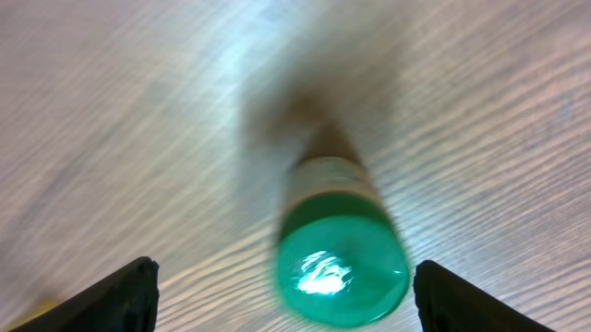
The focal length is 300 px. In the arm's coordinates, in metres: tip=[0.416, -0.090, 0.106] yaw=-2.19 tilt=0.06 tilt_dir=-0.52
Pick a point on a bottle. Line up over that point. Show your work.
Bottle: at (342, 264)
Where the gripper would land: (293, 206)
Error right in the image ≈ 0.020 m
Error up in the image ≈ -0.018 m
Image right, in the arm's axes = (cos(yaw), sin(yaw)) = (cos(-2.19), sin(-2.19)) = (-0.580, -0.814)
Image up, in the arm's axes = (-sin(yaw), cos(yaw)) = (0.814, -0.580)
Move = error right × image right + error up × image up = 0.020 × (-0.580, -0.814) + (-0.018) × (0.814, -0.580) = (-0.026, -0.006) m
New position = tip + move = (0.416, -0.090) + (-0.026, -0.006) = (0.390, -0.096) m
Length of the move = √((-0.026)² + (-0.006)²) = 0.027 m
Lined up before the move (within 0.02 m)? 0.027 ≥ 0.02, so no
